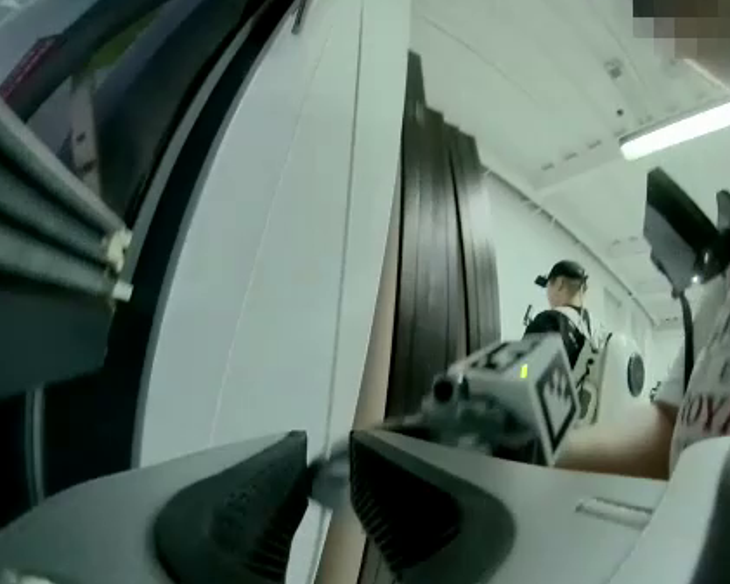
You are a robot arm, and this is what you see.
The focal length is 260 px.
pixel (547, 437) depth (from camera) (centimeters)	13
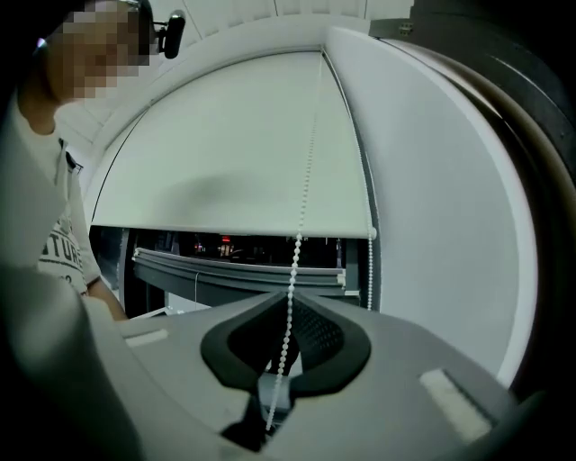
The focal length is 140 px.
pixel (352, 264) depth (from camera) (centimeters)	29
